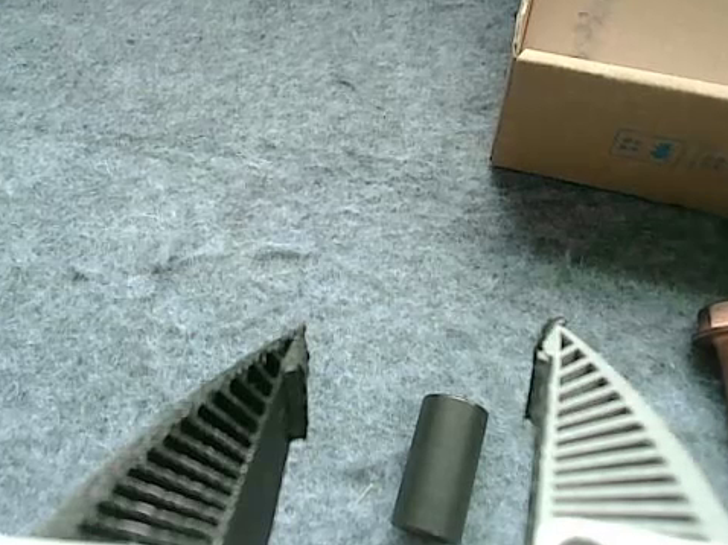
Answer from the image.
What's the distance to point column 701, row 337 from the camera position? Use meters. 0.193 meters
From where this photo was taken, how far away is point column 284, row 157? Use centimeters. 23.2 centimeters
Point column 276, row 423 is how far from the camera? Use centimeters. 11.3 centimeters
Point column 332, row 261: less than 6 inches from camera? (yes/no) No
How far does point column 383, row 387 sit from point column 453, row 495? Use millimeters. 38 millimeters
